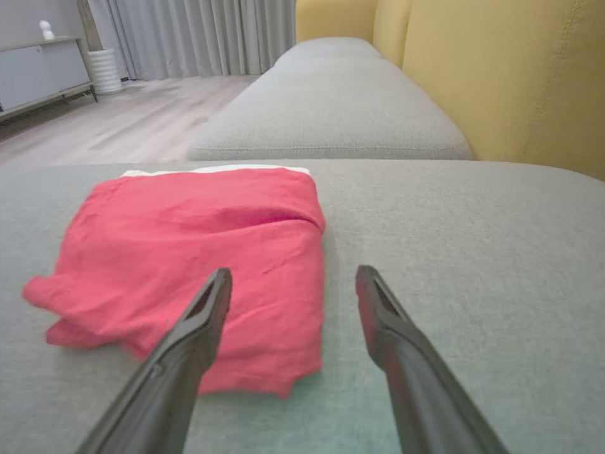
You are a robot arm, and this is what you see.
Q1. From the camera, how far is point (161,115)? Report lengths in metres. Answer in a sentence.
A1. The image puts point (161,115) at a depth of 2.209 m.

Q2. Farther one, point (517,359) or point (374,118)? Answer in a sentence.
A2. Between point (517,359) and point (374,118), the greater distance from the camera belongs to point (374,118).

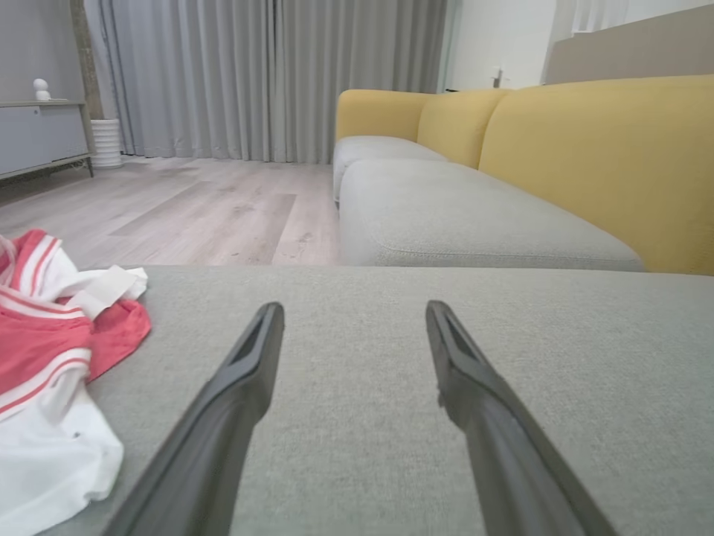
Q3. From the camera, how far is point (151,139)? Report lengths in metres. Answer in a sentence.
A3. The image puts point (151,139) at a depth of 3.476 m.

Q4. Farther one, point (178,73) or point (567,335)? Answer in a sentence.
A4. Between point (178,73) and point (567,335), the greater distance from the camera belongs to point (178,73).

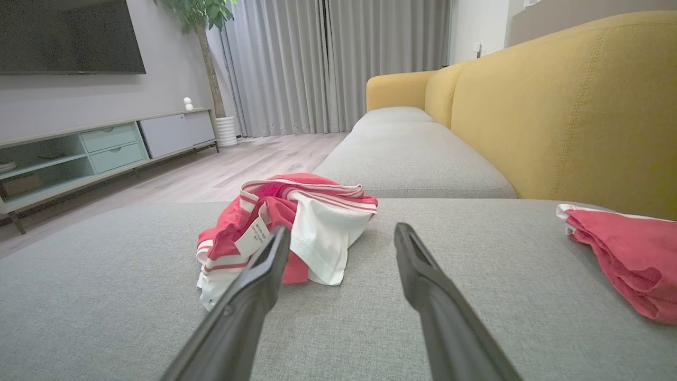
Q5. From the camera, how far is point (349,36)? Report lengths in metres. Answer in a sentence.
A5. The image puts point (349,36) at a depth of 3.279 m.

Q6. Farther one, point (344,23) or point (99,223)? Answer in a sentence.
A6. Between point (344,23) and point (99,223), the greater distance from the camera belongs to point (344,23).

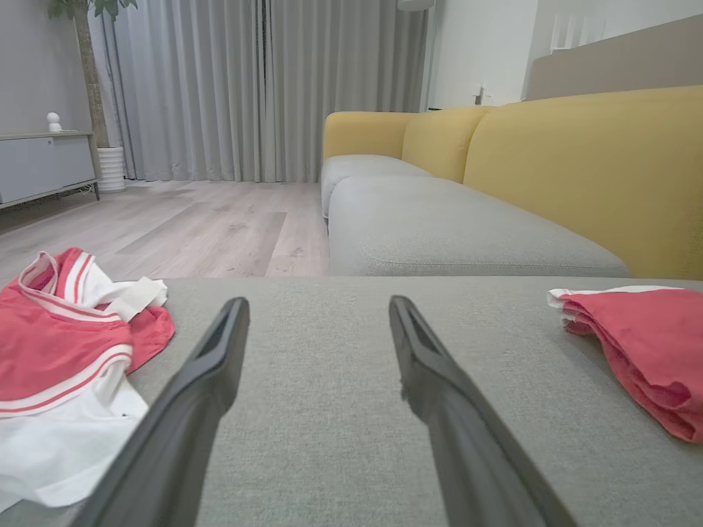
Q7. From the camera, how far is point (129,159)? Report lengths in metres. Answer in a sentence.
A7. The image puts point (129,159) at a depth of 3.487 m.

Q8. Farther one, point (165,50) or point (693,159)? Answer in a sentence.
A8. Between point (165,50) and point (693,159), the greater distance from the camera belongs to point (165,50).

